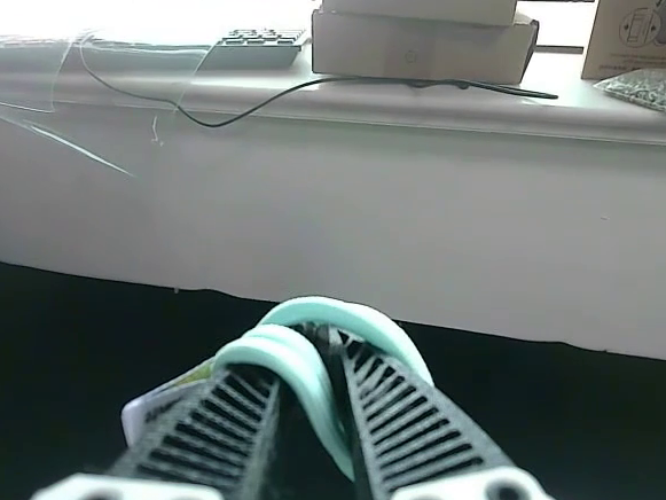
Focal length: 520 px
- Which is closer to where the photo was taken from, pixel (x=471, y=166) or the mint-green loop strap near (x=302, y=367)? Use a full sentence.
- Of pixel (x=471, y=166) and the mint-green loop strap near (x=302, y=367), the camera is closer to the mint-green loop strap near (x=302, y=367).
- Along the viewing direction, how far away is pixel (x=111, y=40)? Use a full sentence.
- The camera sees pixel (x=111, y=40) at a depth of 49.4 centimetres.
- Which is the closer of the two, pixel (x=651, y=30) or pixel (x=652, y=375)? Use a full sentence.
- Checking pixel (x=651, y=30) against pixel (x=652, y=375), the one with less depth is pixel (x=651, y=30).
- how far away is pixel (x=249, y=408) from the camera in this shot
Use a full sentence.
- Pixel (x=249, y=408) lies at roughly 10.3 centimetres from the camera.
